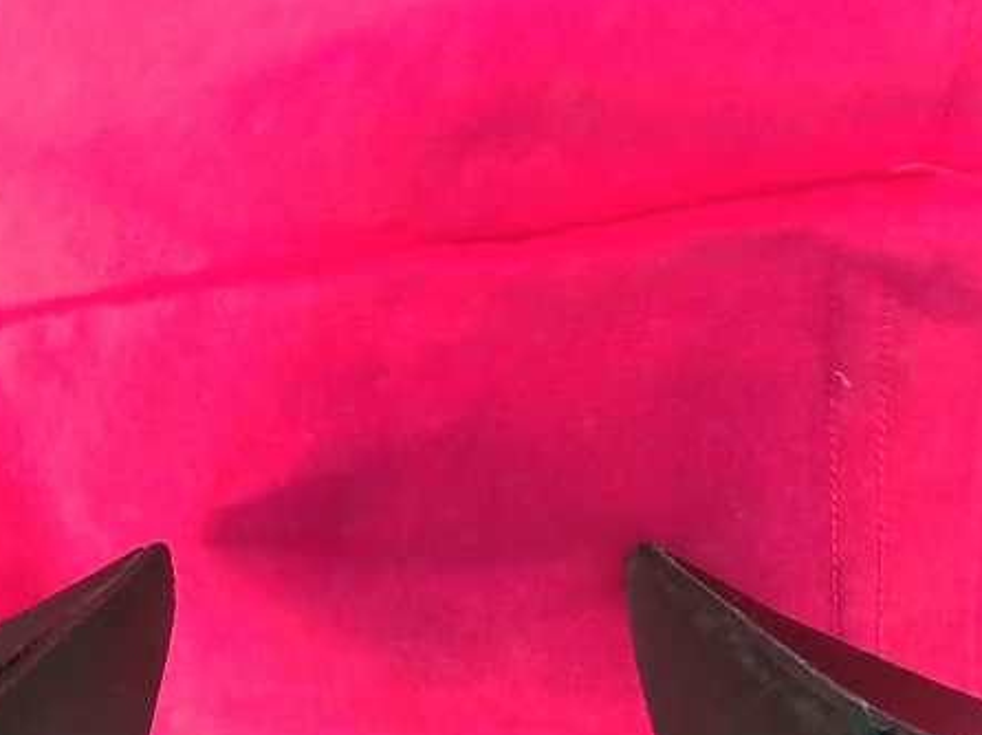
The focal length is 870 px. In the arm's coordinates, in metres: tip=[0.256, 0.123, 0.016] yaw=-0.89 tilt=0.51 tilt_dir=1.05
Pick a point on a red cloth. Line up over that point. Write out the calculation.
Red cloth: pixel (401, 273)
Where the gripper would land: (403, 557)
Offset right in the picture ≈ 0.000 m
Offset up in the picture ≈ 0.049 m
Picture right, in the arm's axes = (cos(yaw), sin(yaw)) = (cos(-0.89), sin(-0.89)) = (0.629, -0.777)
Picture up, in the arm's axes = (-sin(yaw), cos(yaw)) = (0.777, 0.629)
Move = offset right · picture right + offset up · picture up = 0.000 · (0.629, -0.777) + 0.049 · (0.777, 0.629) = (0.038, 0.031) m
New position = tip + move = (0.256, 0.123) + (0.038, 0.031) = (0.294, 0.154) m
Distance to move = √(0.038² + 0.031²) = 0.049 m
Lined up before moving (within 0.02 m)? 0.049 ≥ 0.02, so no
